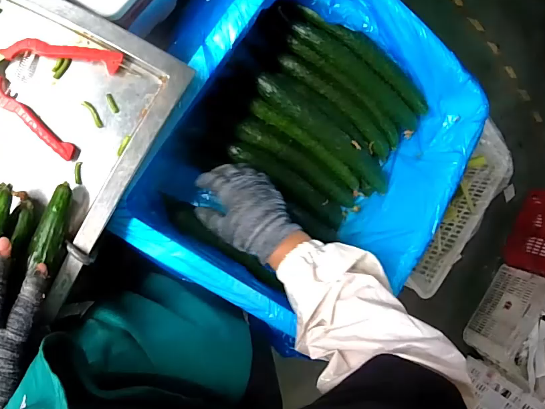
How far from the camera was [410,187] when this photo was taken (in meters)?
0.597

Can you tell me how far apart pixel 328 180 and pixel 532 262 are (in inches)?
61.16

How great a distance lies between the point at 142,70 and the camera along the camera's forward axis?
0.362 meters

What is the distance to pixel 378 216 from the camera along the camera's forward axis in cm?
62.9

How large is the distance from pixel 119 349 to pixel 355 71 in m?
0.487

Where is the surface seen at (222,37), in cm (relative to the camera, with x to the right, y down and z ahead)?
(-4.6, -17.9, 41.3)

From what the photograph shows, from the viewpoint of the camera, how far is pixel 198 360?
336mm

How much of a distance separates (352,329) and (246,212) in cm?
16.9

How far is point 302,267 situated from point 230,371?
5.06 inches

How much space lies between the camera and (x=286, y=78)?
585 millimetres

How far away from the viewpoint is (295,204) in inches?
23.99

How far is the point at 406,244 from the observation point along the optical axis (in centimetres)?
53.0

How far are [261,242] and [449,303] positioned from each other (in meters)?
1.492

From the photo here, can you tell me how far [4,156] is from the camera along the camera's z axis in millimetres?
336

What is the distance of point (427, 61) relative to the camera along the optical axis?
53.9 centimetres

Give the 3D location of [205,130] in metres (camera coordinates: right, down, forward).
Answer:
(-0.095, -0.107, 0.584)

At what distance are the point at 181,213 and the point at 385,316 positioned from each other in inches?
10.79

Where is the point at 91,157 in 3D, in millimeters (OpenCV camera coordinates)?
(-169, -48, 361)
